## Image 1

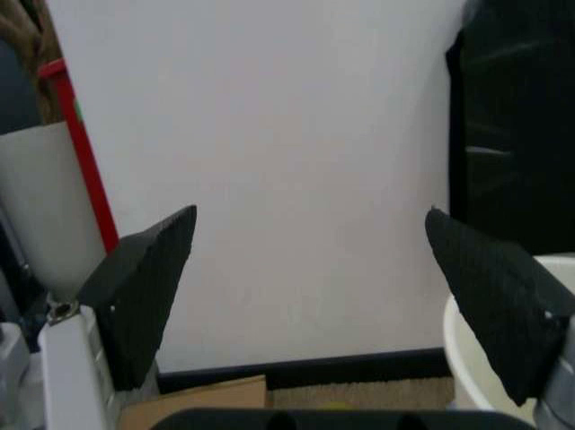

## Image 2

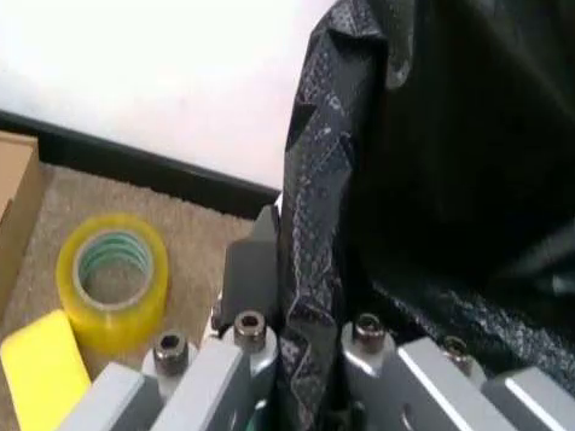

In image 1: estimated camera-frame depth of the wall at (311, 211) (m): 0.515
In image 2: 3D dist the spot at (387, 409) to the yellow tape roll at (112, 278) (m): 0.437
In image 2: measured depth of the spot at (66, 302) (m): 0.392
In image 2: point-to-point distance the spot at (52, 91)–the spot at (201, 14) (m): 0.212
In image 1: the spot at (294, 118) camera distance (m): 0.470
